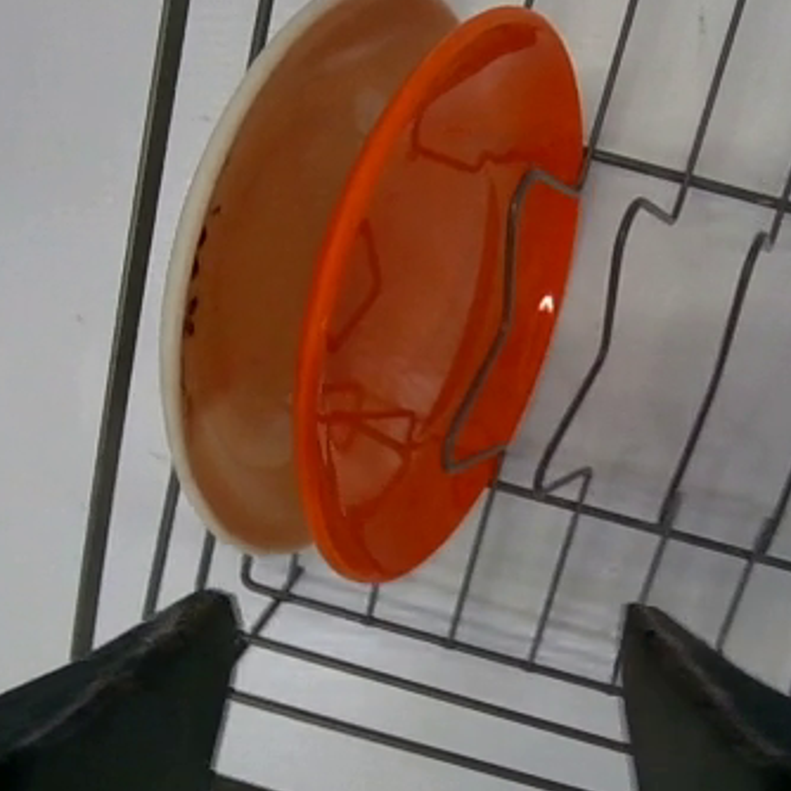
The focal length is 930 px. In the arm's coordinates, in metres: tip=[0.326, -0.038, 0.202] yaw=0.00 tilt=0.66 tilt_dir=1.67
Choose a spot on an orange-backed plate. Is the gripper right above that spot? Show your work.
Orange-backed plate: pixel (382, 484)
Spot straight below the gripper: (482, 460)
Gap right in the image ≈ -0.024 m
Gap up in the image ≈ 0.001 m
Image right, in the arm's axes = (cos(yaw), sin(yaw)) = (cos(0.00), sin(0.00)) = (1.000, 0.000)
Image up, in the arm's axes = (-sin(yaw), cos(yaw)) = (0.000, 1.000)
Move = gap right × image right + gap up × image up = -0.024 × (1.000, 0.000) + 0.001 × (0.000, 1.000) = (-0.024, 0.001) m
New position = tip + move = (0.326, -0.038) + (-0.024, 0.001) = (0.302, -0.037) m
Length of the move = √((-0.024)² + 0.001²) = 0.024 m
Lined up (within 0.02 m)? 0.024 ≥ 0.02, so no
